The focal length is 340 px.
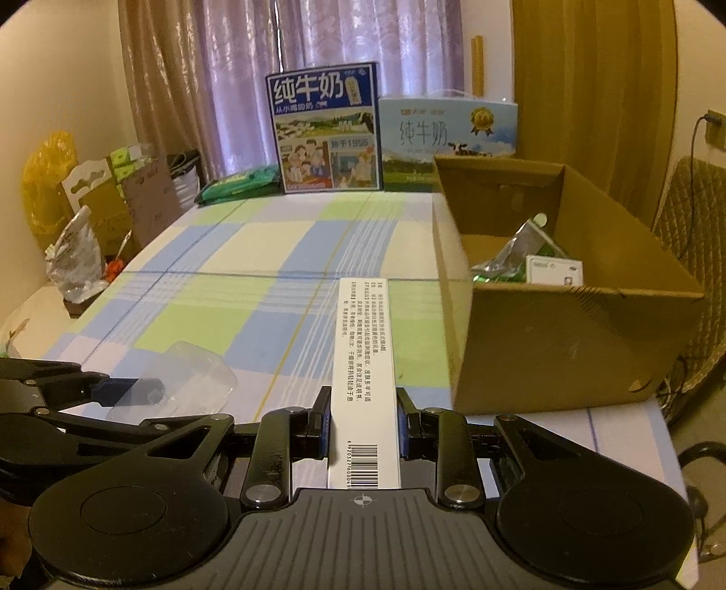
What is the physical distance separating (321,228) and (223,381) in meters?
0.41

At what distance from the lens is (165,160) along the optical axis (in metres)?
1.25

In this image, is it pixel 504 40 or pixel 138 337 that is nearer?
pixel 138 337

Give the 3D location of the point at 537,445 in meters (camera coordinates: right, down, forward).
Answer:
(0.045, 0.034, 0.075)

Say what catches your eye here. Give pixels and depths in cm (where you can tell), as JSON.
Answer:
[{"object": "clear tray", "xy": [182, 386]}, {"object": "long white ointment box", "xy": [363, 359], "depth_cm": 13.0}, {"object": "cardboard box", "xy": [567, 345], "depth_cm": 20.7}, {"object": "small white carton", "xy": [554, 270], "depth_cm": 26.5}, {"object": "green packet", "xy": [522, 254]}]

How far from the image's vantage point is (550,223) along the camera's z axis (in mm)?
477

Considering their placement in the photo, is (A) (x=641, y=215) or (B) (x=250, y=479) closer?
(B) (x=250, y=479)

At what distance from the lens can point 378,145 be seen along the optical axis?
0.62 metres

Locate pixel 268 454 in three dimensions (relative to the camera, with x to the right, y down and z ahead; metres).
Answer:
(-0.022, 0.032, 0.071)

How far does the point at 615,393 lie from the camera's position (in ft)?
0.77

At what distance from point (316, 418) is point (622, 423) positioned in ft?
0.95

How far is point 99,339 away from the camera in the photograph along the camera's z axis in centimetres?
38.0

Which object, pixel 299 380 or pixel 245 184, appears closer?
pixel 299 380

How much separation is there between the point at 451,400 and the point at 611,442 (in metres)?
0.16

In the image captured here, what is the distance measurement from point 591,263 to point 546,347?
0.26m

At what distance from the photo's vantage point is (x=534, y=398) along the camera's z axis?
24.6 cm

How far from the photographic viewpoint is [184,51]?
1168 millimetres

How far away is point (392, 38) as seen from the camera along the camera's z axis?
112.9cm
